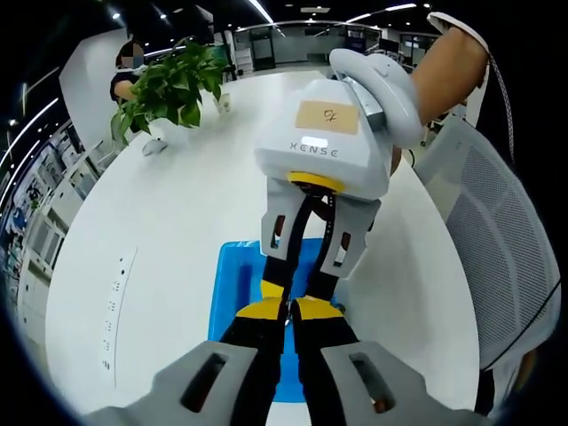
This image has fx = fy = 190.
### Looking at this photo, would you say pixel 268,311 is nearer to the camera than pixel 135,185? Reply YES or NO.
YES.

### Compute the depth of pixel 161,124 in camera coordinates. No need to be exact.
About 18 inches.

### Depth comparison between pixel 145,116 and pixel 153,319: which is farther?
Pixel 145,116.

